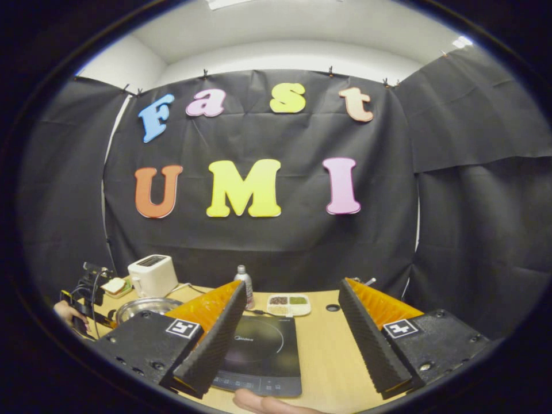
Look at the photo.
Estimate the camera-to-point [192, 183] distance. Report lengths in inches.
35.2 inches.
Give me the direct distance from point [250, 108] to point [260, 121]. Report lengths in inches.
4.9 inches.
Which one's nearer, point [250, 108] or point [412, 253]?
Point [412, 253].
